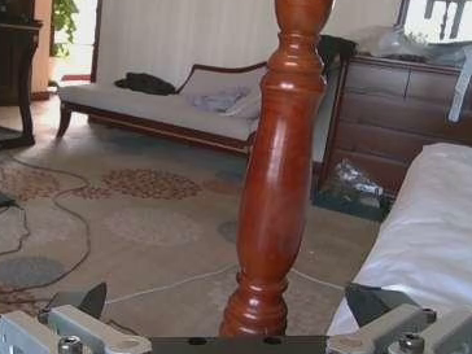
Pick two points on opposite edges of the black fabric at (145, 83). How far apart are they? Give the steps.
Actual span ≈ 42.4 cm
Edge pixels: (123, 78), (175, 90)
Apparent span = √((175 − 123)² + (90 − 78)²) = 53 px
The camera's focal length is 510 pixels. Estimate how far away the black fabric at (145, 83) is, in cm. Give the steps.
Depth = focal length × actual span / apparent span = 510 × 42.4 / 53 = 408.0 cm
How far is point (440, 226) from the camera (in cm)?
81.3
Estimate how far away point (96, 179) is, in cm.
288.3
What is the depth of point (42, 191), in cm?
259.1
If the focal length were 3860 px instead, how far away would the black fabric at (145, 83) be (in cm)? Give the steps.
Depth = focal length × actual span / apparent span = 3860 × 42.4 / 53 = 3088.0 cm
